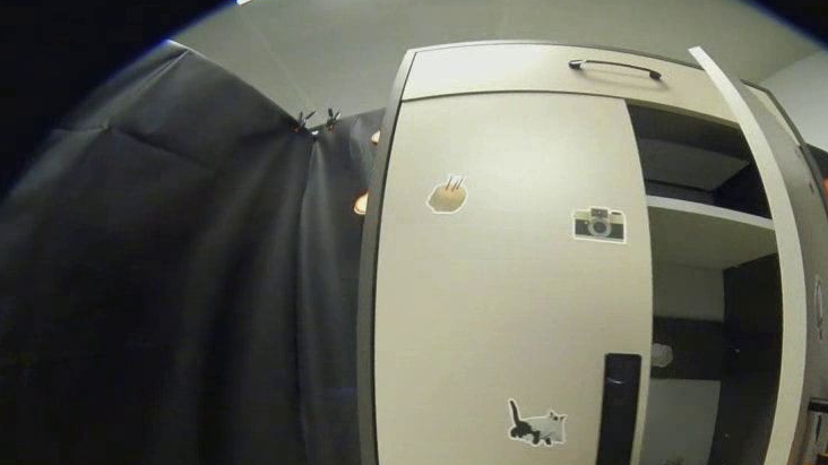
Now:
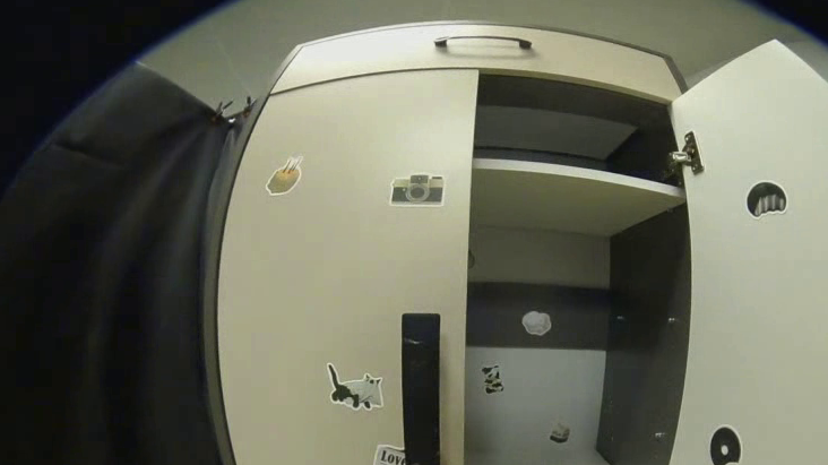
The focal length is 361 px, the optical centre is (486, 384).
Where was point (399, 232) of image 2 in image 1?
[584, 267]
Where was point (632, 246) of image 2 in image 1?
[750, 280]
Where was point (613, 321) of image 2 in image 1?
[729, 354]
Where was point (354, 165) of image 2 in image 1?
[527, 192]
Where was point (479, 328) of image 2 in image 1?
hidden
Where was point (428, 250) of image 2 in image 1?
[614, 287]
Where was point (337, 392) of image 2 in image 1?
[517, 428]
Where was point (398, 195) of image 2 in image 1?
[581, 228]
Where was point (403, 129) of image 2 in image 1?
[570, 159]
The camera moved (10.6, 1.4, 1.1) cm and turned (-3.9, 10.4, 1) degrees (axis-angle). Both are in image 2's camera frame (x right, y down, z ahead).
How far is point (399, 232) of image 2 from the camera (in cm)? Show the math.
Match in image 1: (584, 267)
Lens distortion: too large to triangulate
Estimated depth ≈ 28.4 cm
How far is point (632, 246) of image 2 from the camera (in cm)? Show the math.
Match in image 1: (750, 280)
Lens distortion: too large to triangulate
Estimated depth ≈ 48.2 cm
